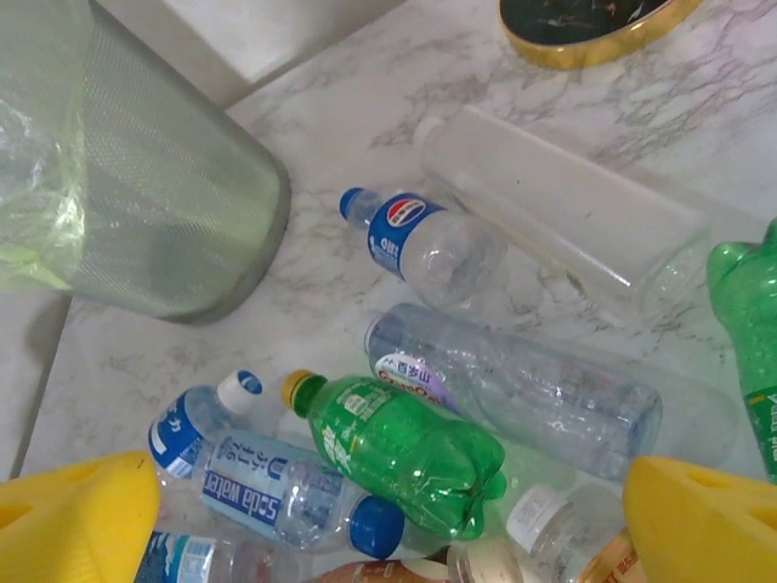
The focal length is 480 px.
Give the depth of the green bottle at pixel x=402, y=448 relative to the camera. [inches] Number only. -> 10.1
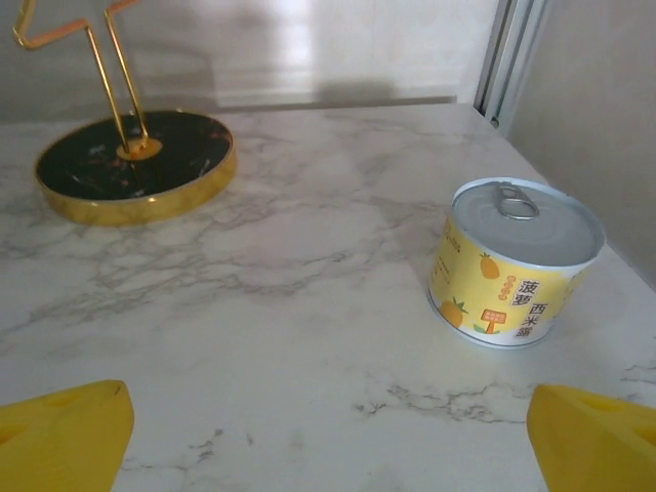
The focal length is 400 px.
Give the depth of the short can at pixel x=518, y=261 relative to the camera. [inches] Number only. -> 7.2
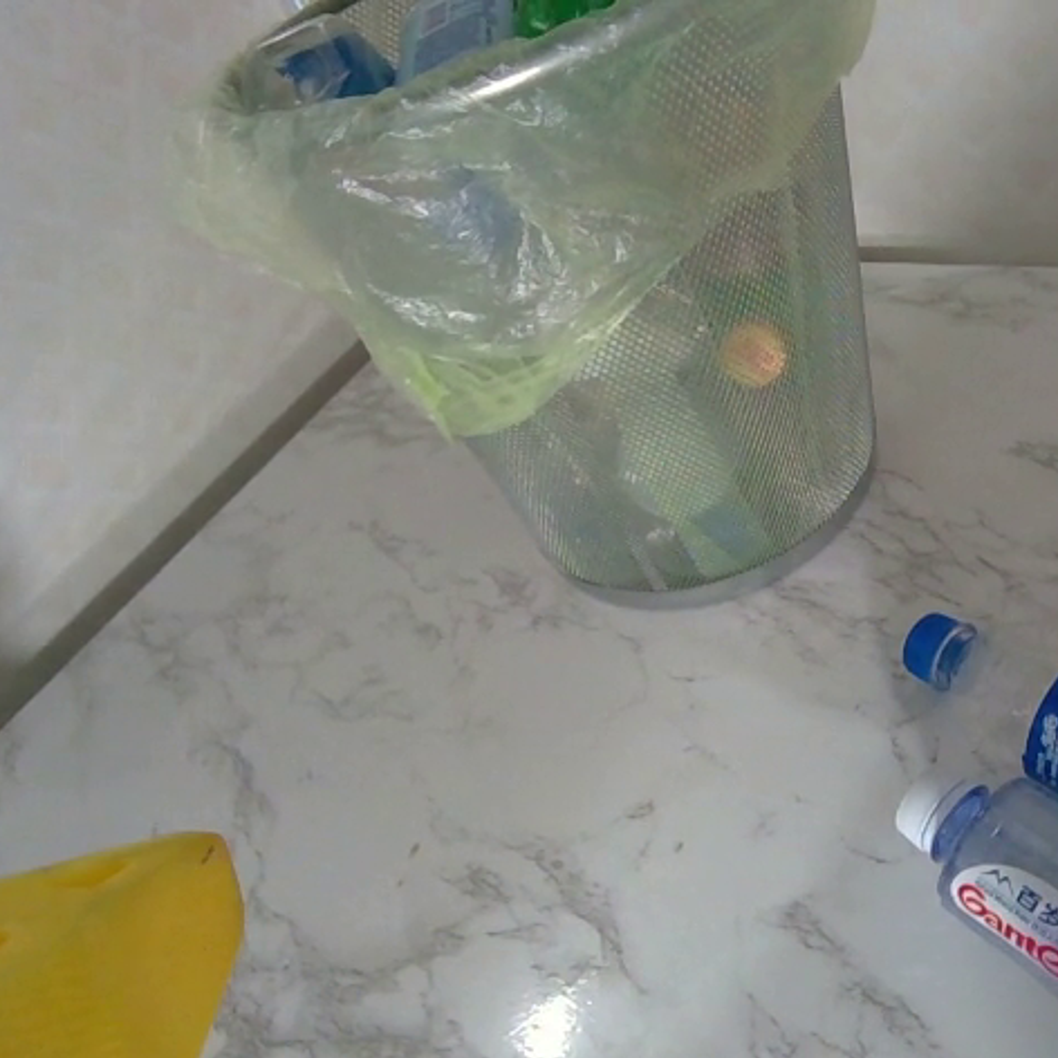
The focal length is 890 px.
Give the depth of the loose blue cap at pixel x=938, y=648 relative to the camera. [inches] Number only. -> 14.7
